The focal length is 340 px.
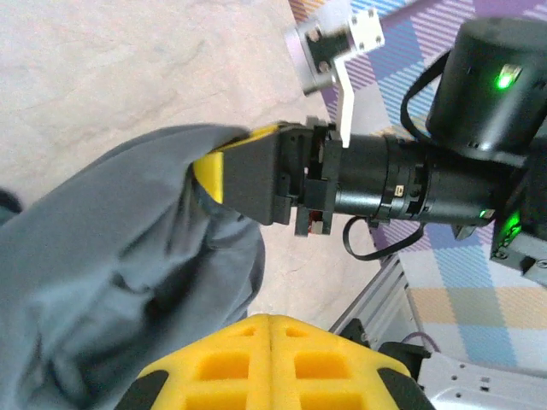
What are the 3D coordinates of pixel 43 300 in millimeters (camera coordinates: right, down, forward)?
(-113, 47, 166)

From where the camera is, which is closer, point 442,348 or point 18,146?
point 18,146

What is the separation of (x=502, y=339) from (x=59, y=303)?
2.505 ft

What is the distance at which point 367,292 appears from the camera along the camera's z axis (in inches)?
24.14

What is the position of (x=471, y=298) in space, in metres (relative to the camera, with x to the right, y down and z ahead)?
(0.399, 0.182, 0.654)

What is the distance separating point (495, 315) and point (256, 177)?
65.8 centimetres

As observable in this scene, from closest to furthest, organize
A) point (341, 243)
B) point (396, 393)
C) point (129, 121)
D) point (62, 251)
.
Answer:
1. point (396, 393)
2. point (62, 251)
3. point (129, 121)
4. point (341, 243)

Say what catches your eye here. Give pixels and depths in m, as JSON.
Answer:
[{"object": "t-shirt", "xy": [103, 256], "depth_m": 0.176}]

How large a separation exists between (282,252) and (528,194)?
0.33 meters

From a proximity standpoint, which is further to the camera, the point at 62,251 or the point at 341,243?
the point at 341,243

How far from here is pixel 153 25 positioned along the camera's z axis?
39.2 centimetres

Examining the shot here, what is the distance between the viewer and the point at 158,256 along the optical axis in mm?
206

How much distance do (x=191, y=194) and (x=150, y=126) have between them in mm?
179

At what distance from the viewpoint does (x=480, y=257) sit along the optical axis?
0.61 meters

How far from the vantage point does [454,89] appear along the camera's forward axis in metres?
0.17

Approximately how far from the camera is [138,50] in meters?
0.37

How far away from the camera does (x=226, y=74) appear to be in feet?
1.51

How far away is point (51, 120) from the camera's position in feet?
0.98
